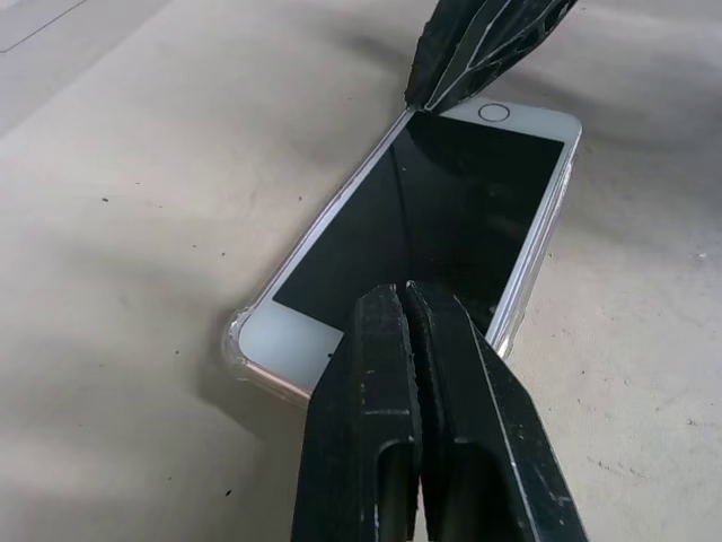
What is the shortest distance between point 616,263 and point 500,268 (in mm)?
37

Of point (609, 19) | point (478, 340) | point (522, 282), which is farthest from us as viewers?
point (609, 19)

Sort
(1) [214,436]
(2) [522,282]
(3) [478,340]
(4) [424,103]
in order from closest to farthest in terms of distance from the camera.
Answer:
1. (3) [478,340]
2. (1) [214,436]
3. (2) [522,282]
4. (4) [424,103]

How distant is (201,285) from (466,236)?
75 millimetres

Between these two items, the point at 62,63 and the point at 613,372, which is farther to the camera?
the point at 62,63

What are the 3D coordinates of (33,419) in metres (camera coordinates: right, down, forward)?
(-0.073, 0.033, 0.098)

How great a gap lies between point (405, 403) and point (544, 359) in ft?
0.212

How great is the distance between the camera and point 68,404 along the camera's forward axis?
100 millimetres

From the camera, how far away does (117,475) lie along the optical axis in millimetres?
92

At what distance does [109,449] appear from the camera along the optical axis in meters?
0.095

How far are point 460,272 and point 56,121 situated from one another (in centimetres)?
14.4

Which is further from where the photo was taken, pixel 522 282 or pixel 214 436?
pixel 522 282

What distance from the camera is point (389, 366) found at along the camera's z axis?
6.6 cm

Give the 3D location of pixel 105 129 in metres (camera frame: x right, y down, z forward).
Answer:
(-0.087, -0.049, 0.148)

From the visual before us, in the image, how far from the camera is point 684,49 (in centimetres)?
19.7

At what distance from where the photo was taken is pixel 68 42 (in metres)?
0.177

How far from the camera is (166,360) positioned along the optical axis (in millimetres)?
107

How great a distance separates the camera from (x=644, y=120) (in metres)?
0.166

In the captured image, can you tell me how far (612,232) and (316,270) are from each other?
90 millimetres

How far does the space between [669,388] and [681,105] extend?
4.91 inches

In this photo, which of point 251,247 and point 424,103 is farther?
point 424,103

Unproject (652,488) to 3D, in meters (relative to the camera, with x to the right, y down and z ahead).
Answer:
(0.063, 0.047, 0.095)

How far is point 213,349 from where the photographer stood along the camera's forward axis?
108 millimetres
